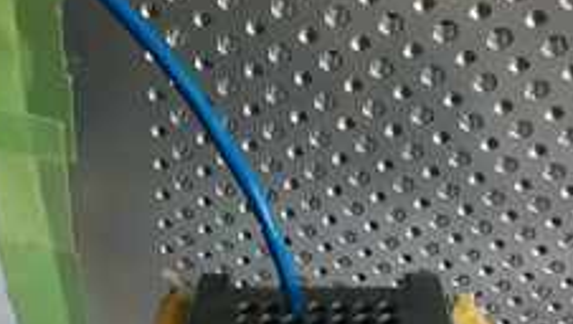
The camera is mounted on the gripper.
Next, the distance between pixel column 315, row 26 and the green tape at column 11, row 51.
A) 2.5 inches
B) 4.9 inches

B)

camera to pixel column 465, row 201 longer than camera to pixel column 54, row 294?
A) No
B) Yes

A)

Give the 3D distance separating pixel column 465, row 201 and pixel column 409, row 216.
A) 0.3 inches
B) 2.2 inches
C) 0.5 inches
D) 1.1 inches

D)

